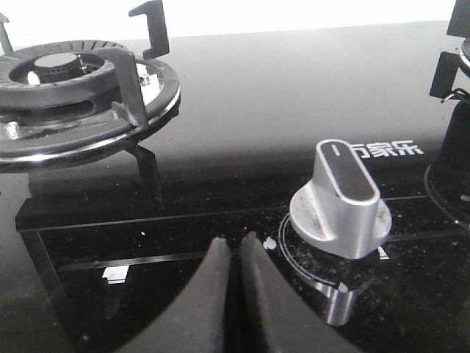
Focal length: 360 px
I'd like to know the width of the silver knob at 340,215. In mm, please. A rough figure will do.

39

